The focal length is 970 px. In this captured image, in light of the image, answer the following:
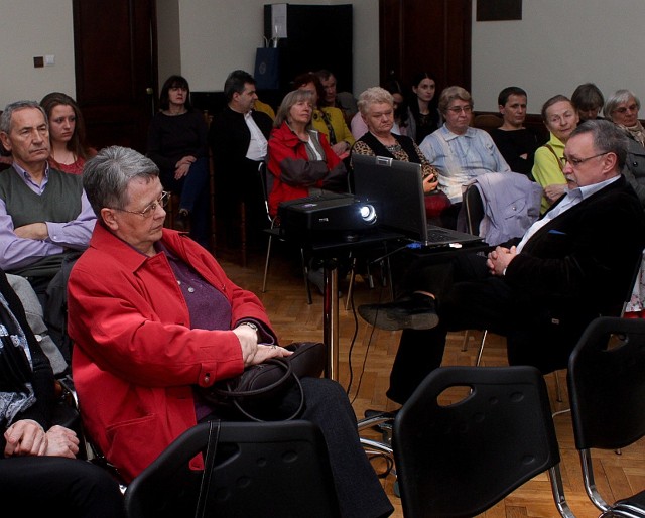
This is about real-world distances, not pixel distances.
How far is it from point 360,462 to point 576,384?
0.61 metres

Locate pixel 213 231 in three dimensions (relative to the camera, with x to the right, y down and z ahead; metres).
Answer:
(-0.75, -0.19, 6.66)

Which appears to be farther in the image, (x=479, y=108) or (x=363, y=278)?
(x=479, y=108)

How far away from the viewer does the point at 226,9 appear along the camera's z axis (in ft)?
30.4

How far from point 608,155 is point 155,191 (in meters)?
1.68

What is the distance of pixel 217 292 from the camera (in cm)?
285

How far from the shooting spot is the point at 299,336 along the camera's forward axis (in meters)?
4.96

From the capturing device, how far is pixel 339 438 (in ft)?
8.36

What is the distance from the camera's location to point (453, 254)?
3.43 meters

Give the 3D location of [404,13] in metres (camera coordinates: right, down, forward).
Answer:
(0.78, -2.32, 9.13)

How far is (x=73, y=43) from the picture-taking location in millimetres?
8602

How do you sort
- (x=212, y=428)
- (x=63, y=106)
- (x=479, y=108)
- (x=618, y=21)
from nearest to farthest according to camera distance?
(x=212, y=428), (x=63, y=106), (x=618, y=21), (x=479, y=108)

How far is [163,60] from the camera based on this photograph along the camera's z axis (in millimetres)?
9320

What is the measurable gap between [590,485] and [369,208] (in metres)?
1.29

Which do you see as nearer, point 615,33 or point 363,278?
point 363,278

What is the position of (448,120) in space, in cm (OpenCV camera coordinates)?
(75, -82, 573)

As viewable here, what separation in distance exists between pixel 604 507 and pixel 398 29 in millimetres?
7407

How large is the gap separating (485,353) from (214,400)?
2.38 m

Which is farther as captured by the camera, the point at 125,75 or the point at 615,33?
the point at 125,75

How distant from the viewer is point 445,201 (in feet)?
17.5

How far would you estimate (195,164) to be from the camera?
22.4ft

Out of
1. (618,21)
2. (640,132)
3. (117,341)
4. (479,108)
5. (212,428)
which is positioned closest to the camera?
(212,428)

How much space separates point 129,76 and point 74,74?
0.65 metres
